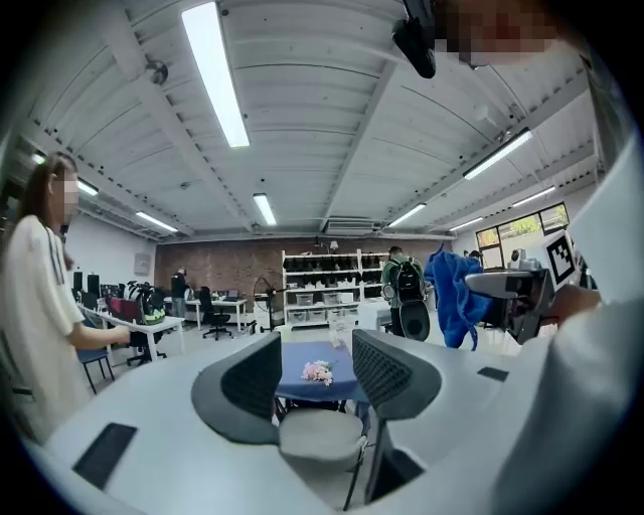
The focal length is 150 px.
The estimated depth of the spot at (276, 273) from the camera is 162.0 in.
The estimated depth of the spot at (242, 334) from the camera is 121.2 in.
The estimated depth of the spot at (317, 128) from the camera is 55.2 in.
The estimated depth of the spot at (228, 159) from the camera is 66.8 in.
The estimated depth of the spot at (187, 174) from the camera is 69.3 in.
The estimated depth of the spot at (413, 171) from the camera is 82.2 in.
